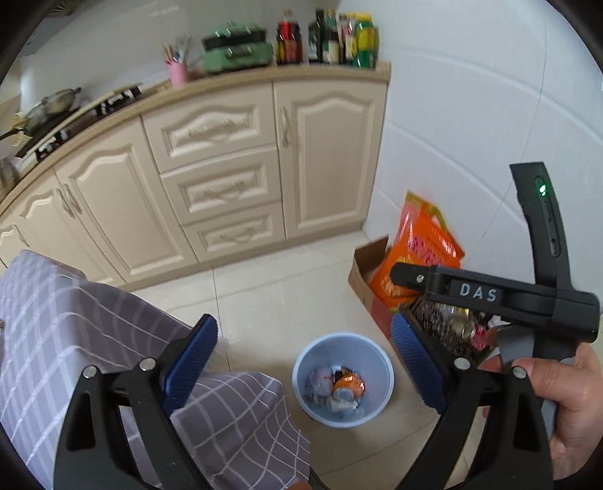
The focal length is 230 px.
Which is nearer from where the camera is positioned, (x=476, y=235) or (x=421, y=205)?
(x=476, y=235)

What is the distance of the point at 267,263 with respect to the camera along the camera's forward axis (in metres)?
1.06

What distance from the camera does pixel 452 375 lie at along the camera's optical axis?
2.48 inches

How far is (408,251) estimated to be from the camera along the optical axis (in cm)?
71.2

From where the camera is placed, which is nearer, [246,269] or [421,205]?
[421,205]

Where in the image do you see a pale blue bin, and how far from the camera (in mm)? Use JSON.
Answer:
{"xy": [301, 362], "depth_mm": 522}

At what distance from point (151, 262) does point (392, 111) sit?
113.6cm

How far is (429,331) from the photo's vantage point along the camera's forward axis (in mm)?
551

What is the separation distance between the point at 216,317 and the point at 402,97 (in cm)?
108.1

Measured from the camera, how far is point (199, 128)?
0.57 m

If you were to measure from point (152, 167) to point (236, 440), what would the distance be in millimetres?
751

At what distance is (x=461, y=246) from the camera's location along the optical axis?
0.59 metres

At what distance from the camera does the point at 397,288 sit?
2.445 ft

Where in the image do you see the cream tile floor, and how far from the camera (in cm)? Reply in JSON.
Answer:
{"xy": [285, 298], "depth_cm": 94.0}

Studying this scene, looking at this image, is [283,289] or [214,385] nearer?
[214,385]

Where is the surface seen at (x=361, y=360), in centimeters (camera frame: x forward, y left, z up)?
(60.9, -16.9, -31.5)

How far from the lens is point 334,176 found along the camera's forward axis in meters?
0.88

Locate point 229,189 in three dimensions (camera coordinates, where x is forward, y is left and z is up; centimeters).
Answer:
(76.5, 25.9, 21.8)

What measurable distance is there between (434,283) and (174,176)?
30.49 inches

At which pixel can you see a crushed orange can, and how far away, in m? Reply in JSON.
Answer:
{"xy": [349, 384], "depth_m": 0.637}
